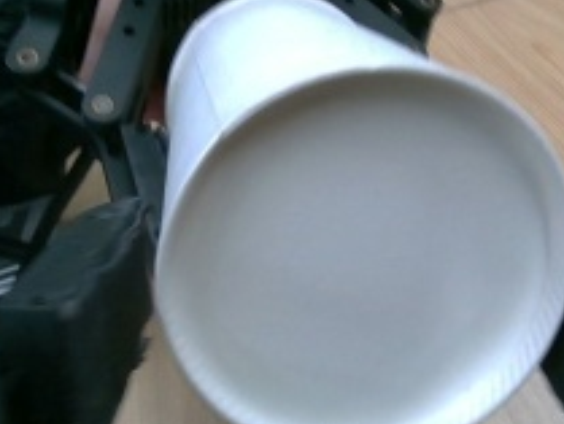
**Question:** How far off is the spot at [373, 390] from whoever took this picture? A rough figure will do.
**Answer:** Relative to the camera, the spot at [373, 390] sits at a depth of 8 cm.

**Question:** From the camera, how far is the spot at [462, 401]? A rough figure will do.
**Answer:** The range from the camera to the spot at [462, 401] is 8 cm.

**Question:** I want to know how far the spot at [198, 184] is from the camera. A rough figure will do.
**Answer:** The depth at the spot at [198, 184] is 7 cm.

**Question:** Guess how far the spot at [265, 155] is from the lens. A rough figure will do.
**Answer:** Relative to the camera, the spot at [265, 155] sits at a depth of 7 cm.

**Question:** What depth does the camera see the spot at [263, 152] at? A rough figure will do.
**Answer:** In camera coordinates, the spot at [263, 152] has a depth of 7 cm.

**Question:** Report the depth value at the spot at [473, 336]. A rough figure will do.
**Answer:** The depth of the spot at [473, 336] is 8 cm.

